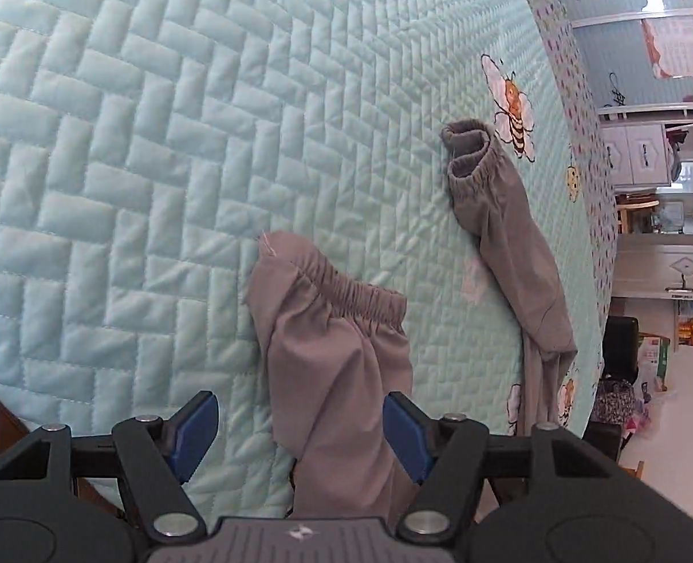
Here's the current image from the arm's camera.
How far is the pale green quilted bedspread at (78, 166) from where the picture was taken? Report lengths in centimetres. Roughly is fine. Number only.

13

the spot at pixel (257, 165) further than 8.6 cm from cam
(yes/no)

yes

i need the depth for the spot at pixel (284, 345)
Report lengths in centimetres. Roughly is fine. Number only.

18

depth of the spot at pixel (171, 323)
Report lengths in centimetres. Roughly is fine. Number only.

16

